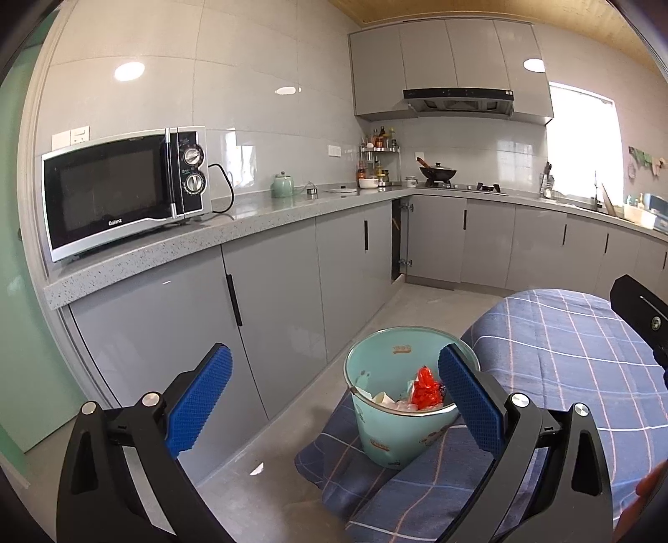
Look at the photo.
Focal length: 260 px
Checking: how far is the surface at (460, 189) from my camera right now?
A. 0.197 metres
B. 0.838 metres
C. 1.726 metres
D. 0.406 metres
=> C
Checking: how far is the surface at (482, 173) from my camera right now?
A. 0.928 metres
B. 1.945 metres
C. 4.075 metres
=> B
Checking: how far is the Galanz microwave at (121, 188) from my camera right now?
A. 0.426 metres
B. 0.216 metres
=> A
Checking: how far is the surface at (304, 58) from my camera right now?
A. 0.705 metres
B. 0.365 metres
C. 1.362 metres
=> C
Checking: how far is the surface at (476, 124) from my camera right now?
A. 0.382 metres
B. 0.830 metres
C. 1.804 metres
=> C
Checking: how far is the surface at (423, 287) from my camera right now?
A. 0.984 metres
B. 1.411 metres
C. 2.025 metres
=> C
